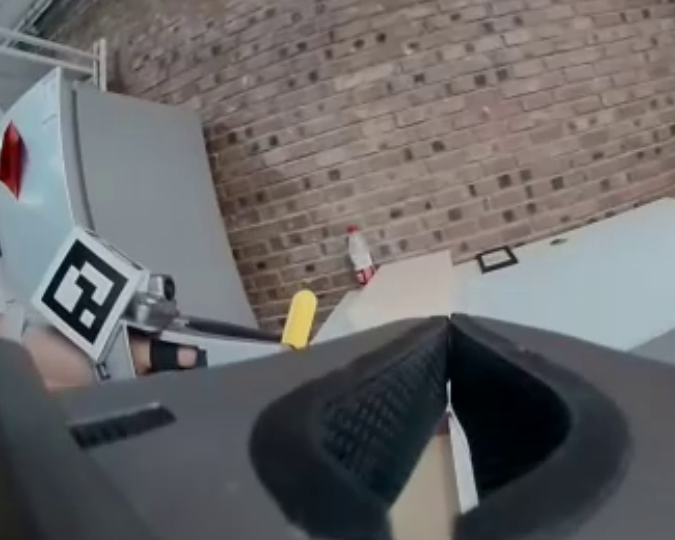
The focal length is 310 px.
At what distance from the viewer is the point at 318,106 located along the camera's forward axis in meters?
0.988

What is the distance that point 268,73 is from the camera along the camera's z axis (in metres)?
1.006

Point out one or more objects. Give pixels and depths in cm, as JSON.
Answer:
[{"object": "screwdriver", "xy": [298, 320], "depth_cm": 28.7}]

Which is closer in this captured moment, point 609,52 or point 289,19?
point 609,52

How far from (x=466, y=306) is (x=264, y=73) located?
101.6cm

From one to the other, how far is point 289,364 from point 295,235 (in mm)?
1096

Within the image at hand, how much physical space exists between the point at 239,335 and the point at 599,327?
0.567 metres

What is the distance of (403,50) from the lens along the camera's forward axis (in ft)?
2.742

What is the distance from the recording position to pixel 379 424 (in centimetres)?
8.1

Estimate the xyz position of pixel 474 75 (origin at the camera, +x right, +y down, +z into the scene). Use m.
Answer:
(0.411, -0.610, 0.792)

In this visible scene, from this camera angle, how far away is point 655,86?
1.879 feet

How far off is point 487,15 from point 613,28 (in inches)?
19.33

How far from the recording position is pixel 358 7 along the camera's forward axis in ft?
2.725

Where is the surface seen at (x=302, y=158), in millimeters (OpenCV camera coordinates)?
(-135, -370, 1065)

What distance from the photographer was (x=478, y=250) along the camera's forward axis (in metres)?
0.982

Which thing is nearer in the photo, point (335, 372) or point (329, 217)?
point (335, 372)

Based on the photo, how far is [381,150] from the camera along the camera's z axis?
3.186 feet

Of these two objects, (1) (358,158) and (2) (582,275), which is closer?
(2) (582,275)
